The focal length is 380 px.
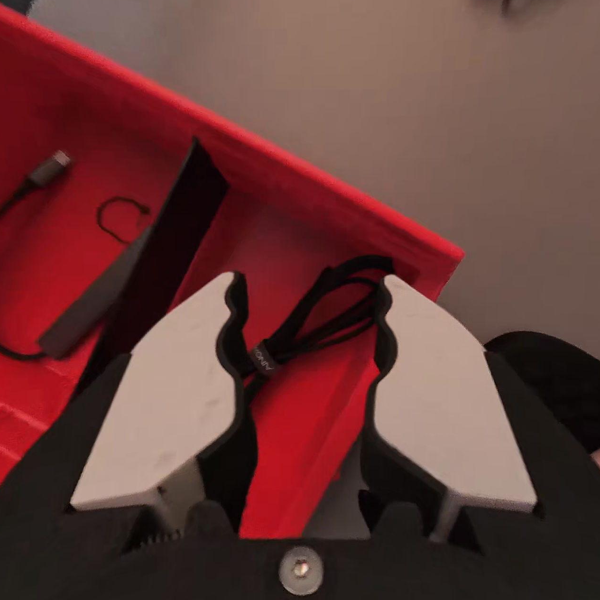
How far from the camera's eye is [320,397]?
276mm

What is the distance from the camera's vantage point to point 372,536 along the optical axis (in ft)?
0.182

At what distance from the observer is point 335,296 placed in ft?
0.871

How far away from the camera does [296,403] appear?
27.8 cm

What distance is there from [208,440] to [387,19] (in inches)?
11.16

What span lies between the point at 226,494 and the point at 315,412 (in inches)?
8.15

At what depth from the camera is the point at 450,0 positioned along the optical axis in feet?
0.799

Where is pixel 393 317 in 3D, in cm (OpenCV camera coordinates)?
(2.6, 0.5, 10.2)

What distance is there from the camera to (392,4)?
0.248 metres

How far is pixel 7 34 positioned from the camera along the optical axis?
191 millimetres

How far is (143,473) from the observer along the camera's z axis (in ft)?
0.217

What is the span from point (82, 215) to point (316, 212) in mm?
175

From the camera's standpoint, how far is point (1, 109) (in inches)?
9.51

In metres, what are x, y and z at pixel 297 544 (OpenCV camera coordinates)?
(0.000, 0.034, 0.052)

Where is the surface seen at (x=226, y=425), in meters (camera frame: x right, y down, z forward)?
(-0.014, 0.024, 0.074)
